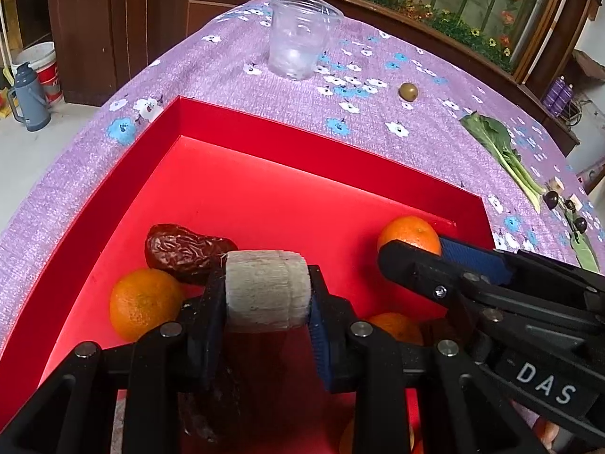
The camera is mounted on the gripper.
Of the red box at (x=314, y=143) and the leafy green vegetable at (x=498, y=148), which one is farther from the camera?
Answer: leafy green vegetable
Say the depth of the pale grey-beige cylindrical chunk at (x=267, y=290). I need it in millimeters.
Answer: 96
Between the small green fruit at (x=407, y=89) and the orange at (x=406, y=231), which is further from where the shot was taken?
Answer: small green fruit
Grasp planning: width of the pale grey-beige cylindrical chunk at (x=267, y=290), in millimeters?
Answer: 30
